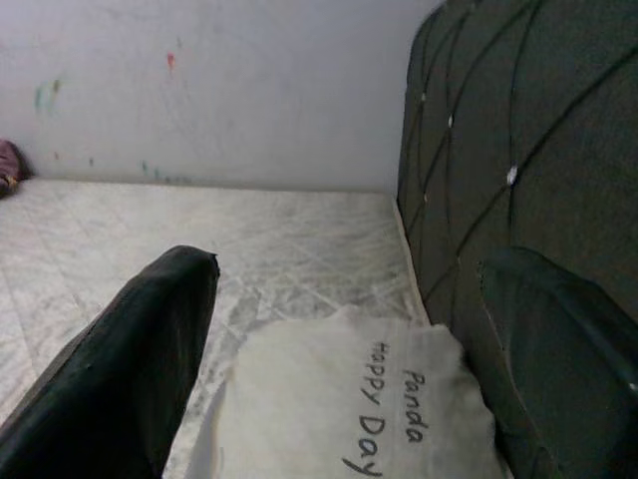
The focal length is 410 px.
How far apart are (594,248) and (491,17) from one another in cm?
37.6

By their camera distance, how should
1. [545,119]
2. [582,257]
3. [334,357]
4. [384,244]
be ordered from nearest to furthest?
[582,257] → [545,119] → [334,357] → [384,244]

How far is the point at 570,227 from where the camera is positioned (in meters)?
0.302

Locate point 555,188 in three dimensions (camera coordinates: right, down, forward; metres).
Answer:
(0.191, -0.038, 0.326)

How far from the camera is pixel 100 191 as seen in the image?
4.228 ft

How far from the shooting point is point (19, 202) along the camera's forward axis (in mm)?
1220

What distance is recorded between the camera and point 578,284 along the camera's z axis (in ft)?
0.252

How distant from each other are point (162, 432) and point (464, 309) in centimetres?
52.3

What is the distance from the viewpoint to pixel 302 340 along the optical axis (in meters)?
0.493

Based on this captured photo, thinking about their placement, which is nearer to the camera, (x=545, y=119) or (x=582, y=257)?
(x=582, y=257)

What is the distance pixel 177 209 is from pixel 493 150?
93.2 centimetres

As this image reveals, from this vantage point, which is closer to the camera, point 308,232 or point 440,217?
point 440,217

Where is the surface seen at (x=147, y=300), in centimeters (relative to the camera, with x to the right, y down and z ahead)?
(-3.0, 1.1, 7.1)

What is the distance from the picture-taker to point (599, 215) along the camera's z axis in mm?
271

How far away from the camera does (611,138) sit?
0.265 meters

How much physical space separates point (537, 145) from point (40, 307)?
0.865 m

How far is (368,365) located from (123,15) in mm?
1198

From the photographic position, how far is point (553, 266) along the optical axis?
8.6 centimetres

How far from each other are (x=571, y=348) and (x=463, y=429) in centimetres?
37.5

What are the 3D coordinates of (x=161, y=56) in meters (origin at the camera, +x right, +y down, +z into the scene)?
(-0.450, -0.521, 1.183)

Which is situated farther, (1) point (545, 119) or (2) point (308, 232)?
(2) point (308, 232)

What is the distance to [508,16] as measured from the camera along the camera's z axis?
1.515 ft

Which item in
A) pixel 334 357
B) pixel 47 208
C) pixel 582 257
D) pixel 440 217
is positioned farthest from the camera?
pixel 47 208
